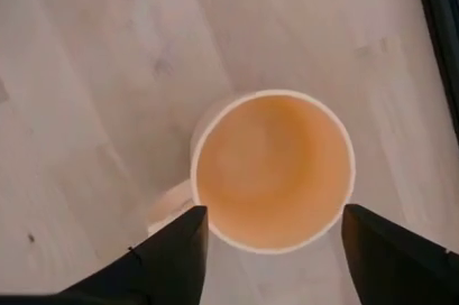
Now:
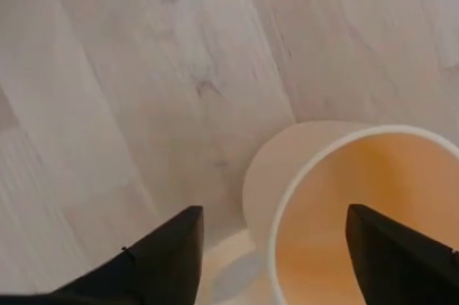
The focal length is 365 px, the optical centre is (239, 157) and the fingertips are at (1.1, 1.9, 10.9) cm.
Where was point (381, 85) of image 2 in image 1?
[303, 63]
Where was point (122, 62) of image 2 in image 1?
[92, 47]
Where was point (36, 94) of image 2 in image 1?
[23, 75]
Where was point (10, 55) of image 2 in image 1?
[1, 44]
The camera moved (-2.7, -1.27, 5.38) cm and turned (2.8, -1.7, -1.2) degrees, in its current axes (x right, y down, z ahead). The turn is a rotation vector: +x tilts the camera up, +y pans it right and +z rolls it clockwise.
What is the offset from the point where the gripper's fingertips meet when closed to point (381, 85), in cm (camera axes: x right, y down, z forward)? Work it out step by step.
In image 1: (303, 63)
Lens distortion: small
Without the rotation = (303, 63) rotated by (-2.8, 1.7, 1.2) degrees = (315, 83)
Parallax in x = 315 − 381 = -66 px
Pixels from centre = 315 − 239 = 76 px
Depth = (focal length × move right − pixels from centre × move ahead) ÷ parallax = (365 × (-2.7) − 76 × 5.38) ÷ (-66) = (-985.5 − 408.88) ÷ (-66) = -1394.38 ÷ (-66) = 21.1 cm
Right of the camera = (x − centre x) × depth ÷ focal length = (381 − 239) × 21.1 ÷ 365 = 8.2 cm
Down from the camera = (y − centre y) × depth ÷ focal length = (85 − 157) × 21.1 ÷ 365 = -4.2 cm
Offset = (right, down, depth) − fingertips = (8.2, -4.2, 21.1) − (1.1, 1.9, 10.9) = (7.1, -6.1, 10.2) cm
Between the fingers? no
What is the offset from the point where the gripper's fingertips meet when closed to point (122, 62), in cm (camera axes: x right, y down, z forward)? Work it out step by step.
In image 1: (92, 47)
Lens distortion: small
Without the rotation = (92, 47) rotated by (-2.8, 1.7, 1.2) degrees = (108, 64)
Parallax in x = 108 − 122 = -14 px
Pixels from centre = 108 − 239 = -131 px
Depth = (focal length × move right − pixels from centre × move ahead) ÷ parallax = (365 × (-2.7) − (-131) × 5.38) ÷ (-14) = (-985.5 − (-704.78)) ÷ (-14) = -280.72 ÷ (-14) = 20.1 cm
Right of the camera = (x − centre x) × depth ÷ focal length = (122 − 239) × 20.1 ÷ 365 = -6.4 cm
Down from the camera = (y − centre y) × depth ÷ focal length = (62 − 157) × 20.1 ÷ 365 = -5.2 cm
Offset = (right, down, depth) − fingertips = (-6.4, -5.2, 20.1) − (1.1, 1.9, 10.9) = (-7.5, -7.1, 9.2) cm
Between the fingers? no
